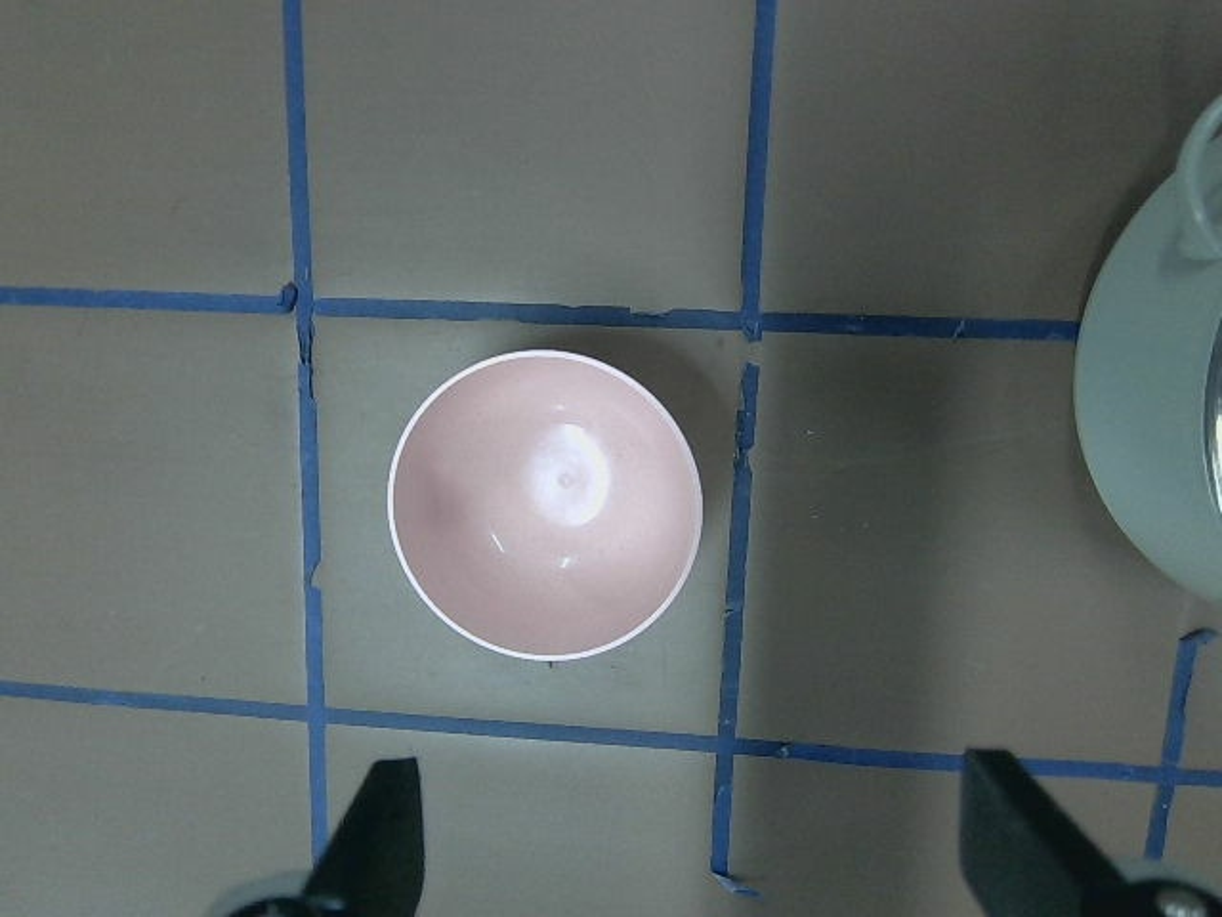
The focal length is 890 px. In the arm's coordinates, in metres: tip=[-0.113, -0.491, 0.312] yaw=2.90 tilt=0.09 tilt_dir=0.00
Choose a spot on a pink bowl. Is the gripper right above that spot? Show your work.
Pink bowl: at (545, 486)
Going straight down, the gripper lands at: (693, 512)
Offset right in the image ≈ -0.079 m
Offset up in the image ≈ 0.003 m
Image right, in the arm's axes = (cos(yaw), sin(yaw)) = (cos(2.90), sin(2.90)) = (-0.971, 0.239)
Image up, in the arm's axes = (-sin(yaw), cos(yaw)) = (-0.239, -0.971)
Move = offset right × image right + offset up × image up = -0.079 × (-0.971, 0.239) + 0.003 × (-0.239, -0.971) = (0.076, -0.022) m
New position = tip + move = (-0.113, -0.491) + (0.076, -0.022) = (-0.037, -0.513) m
Length of the move = √(0.076² + (-0.022)²) = 0.079 m
Lined up (within 0.02 m)? 0.079 ≥ 0.02, so no
